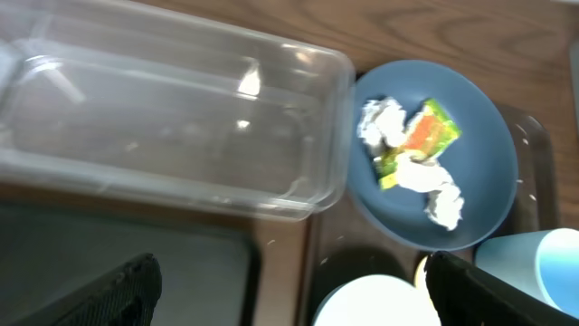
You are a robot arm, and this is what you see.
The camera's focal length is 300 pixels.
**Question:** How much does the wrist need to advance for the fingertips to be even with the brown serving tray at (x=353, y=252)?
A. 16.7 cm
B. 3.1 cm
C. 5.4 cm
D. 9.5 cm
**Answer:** A

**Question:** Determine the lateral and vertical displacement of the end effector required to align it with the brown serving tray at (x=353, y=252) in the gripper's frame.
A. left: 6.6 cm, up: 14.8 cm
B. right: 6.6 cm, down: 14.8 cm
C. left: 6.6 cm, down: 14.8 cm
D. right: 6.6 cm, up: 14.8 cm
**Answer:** B

